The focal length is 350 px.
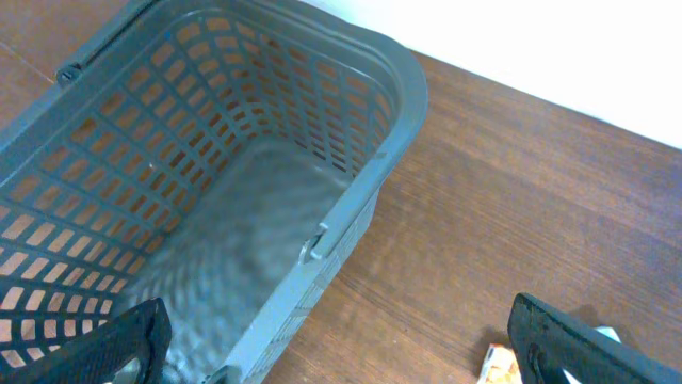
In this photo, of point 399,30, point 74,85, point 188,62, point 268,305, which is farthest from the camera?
point 399,30

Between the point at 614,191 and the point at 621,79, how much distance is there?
0.154 m

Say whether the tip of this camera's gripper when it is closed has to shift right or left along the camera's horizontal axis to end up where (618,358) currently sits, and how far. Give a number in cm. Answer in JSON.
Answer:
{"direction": "right", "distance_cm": 5.1}

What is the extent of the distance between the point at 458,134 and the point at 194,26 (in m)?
0.402

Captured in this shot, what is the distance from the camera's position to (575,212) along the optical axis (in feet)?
1.588

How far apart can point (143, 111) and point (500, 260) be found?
47.9cm

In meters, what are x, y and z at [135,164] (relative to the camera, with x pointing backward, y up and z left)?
(-0.403, 0.033, 0.242)

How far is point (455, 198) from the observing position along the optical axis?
20.24 inches

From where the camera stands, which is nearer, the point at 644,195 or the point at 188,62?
the point at 188,62

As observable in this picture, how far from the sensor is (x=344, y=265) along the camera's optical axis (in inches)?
19.50

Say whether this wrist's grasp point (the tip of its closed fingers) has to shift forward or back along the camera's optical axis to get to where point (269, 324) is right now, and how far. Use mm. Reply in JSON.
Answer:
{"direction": "forward", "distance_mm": 108}

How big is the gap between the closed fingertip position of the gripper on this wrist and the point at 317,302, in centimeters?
40.3

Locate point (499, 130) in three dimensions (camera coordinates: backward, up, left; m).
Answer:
(-0.548, 0.099, -0.250)

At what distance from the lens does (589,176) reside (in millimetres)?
502

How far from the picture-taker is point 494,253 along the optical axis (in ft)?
1.565

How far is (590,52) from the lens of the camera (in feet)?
1.503

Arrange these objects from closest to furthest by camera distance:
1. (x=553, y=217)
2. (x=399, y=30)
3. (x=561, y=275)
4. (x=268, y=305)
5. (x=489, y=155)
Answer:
(x=268, y=305) → (x=561, y=275) → (x=553, y=217) → (x=489, y=155) → (x=399, y=30)

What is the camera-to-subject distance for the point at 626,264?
0.451 metres

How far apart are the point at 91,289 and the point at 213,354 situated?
0.169 meters

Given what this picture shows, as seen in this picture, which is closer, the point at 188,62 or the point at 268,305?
the point at 268,305

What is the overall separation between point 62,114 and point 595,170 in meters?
0.657

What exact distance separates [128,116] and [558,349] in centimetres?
41.8

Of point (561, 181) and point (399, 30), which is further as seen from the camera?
point (399, 30)

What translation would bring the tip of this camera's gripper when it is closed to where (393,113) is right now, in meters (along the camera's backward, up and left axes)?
(-0.175, 0.096, -0.041)

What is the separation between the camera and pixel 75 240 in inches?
14.83

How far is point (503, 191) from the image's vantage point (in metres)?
0.509

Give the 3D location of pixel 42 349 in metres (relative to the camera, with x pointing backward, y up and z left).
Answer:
(-0.355, -0.162, 0.311)
